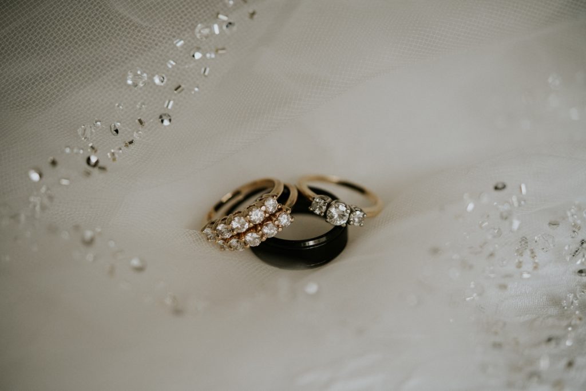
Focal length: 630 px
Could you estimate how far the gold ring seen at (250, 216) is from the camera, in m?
0.140m, roughly.

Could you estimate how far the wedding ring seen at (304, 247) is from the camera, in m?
0.139m, roughly.

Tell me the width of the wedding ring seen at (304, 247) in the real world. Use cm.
2.0cm, roughly.

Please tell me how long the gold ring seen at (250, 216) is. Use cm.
I'd put the gold ring seen at (250, 216) at 2.3cm.

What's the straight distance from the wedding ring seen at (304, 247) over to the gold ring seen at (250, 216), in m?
I'd say 0.014m.

